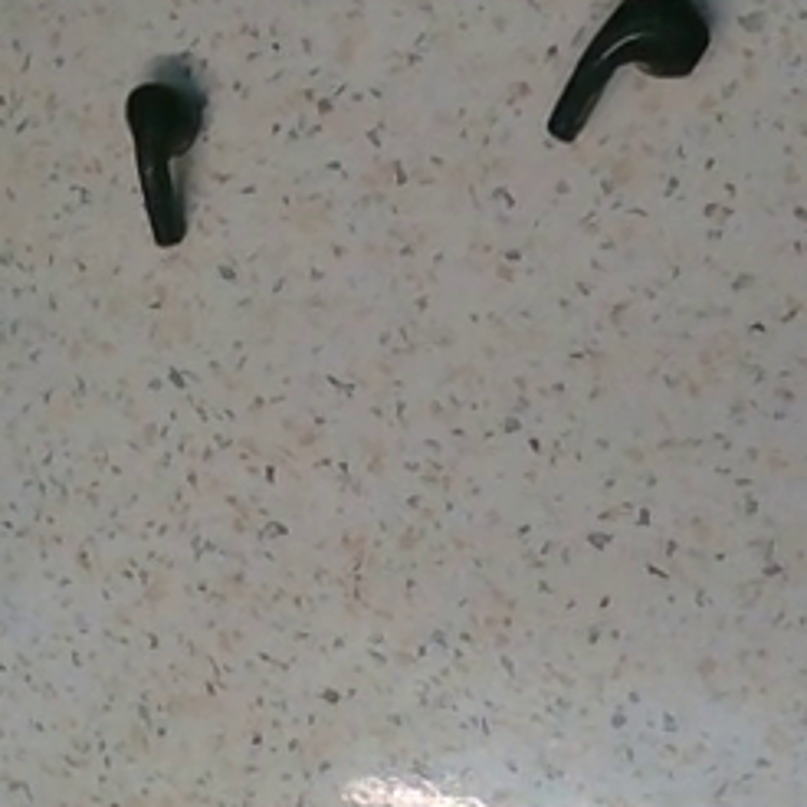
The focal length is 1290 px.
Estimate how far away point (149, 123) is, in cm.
25.5
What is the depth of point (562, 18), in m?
0.226
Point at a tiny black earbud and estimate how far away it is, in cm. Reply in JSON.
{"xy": [654, 34], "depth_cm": 20.9}
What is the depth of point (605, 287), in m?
0.230
